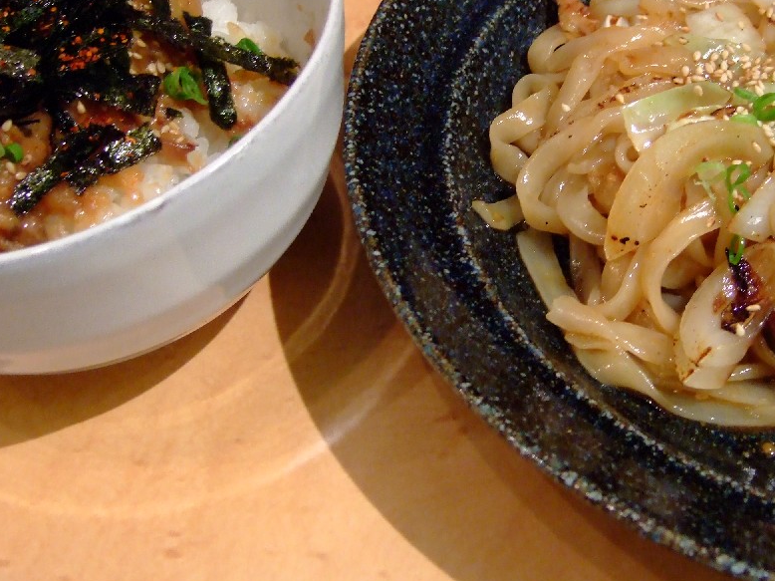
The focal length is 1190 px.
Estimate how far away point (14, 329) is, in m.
0.253
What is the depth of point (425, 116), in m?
0.322
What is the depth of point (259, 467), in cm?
28.8
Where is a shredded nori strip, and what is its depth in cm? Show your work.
Position in the image: (85, 160)
Edge pixels: (10, 199), (152, 132)
Span in the image = √((152 - 10)² + (199 - 132)²) = 157 px
Physical span ≈ 3.8 cm
Depth = focal length · physical span / span in the image = 1190 · 3.8 / 157 = 28.8 cm
